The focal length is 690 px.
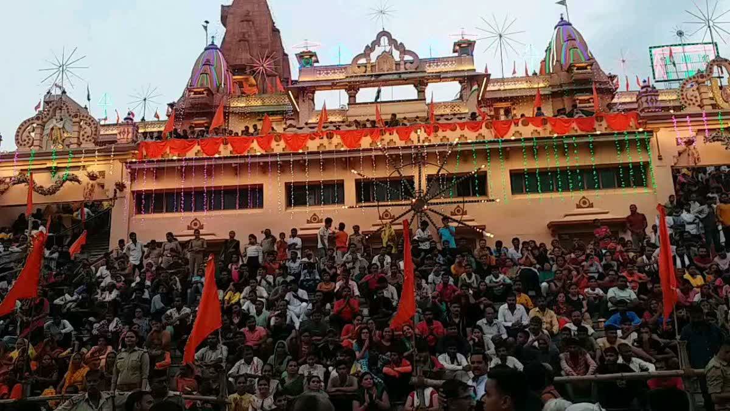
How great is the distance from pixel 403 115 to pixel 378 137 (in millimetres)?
4783

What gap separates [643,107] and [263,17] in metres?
29.1

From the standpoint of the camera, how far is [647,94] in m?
25.5

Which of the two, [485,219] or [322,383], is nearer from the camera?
[322,383]

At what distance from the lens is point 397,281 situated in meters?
16.1

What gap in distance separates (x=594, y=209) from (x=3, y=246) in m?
19.7

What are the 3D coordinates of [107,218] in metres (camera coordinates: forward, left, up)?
(27.08, 10.11, -0.50)

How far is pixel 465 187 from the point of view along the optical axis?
24.8m

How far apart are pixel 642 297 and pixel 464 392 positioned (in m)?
10.6

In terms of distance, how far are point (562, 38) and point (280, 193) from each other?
1935 centimetres

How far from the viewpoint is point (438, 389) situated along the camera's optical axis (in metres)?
10.1

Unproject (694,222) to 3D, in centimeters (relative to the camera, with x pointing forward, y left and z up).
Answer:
(1898, -908, -47)

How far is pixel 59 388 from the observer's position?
1274cm

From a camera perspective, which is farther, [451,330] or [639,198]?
[639,198]

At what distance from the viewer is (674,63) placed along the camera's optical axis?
53656 millimetres

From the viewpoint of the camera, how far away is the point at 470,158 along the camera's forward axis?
24.7 m

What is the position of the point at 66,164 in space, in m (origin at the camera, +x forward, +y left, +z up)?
(26.39, 11.46, 1.56)

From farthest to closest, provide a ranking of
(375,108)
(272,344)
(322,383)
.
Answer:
1. (375,108)
2. (272,344)
3. (322,383)

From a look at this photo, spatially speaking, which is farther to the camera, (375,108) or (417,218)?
(375,108)

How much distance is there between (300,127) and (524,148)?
364 inches

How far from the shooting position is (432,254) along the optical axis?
18.1 metres

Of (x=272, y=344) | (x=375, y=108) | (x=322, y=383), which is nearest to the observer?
(x=322, y=383)

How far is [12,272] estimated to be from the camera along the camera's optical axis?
2044cm
